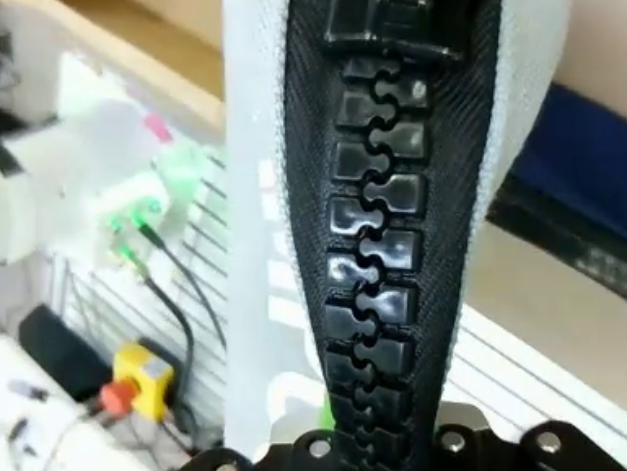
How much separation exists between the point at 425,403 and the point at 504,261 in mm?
279

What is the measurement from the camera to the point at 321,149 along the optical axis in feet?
0.288

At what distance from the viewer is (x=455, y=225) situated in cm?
8.7

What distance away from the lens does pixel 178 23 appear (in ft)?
1.333

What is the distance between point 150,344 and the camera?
77.1 centimetres

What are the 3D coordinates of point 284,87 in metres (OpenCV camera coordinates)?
(-0.005, -0.023, 0.091)

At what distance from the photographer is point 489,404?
1.826ft

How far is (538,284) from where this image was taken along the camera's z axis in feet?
1.130

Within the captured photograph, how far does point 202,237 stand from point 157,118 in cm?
14.4

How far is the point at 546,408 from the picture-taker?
0.526m

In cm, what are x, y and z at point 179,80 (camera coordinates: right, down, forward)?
(-7.8, -8.9, 32.9)

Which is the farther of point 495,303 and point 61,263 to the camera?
point 61,263

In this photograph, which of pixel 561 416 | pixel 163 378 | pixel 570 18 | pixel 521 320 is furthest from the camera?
pixel 163 378

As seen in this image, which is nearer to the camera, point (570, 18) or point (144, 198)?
point (570, 18)

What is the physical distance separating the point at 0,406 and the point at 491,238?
86.9 centimetres

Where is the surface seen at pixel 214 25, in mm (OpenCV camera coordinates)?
(-70, -146, 392)

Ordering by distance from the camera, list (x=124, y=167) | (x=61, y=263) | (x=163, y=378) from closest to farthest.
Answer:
(x=124, y=167) → (x=163, y=378) → (x=61, y=263)

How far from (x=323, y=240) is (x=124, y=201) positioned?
1.868 feet

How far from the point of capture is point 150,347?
0.773 meters

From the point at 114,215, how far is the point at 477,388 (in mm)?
418

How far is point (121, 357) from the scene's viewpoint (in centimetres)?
74.8

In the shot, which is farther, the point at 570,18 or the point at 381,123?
the point at 570,18

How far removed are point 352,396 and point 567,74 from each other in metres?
0.266
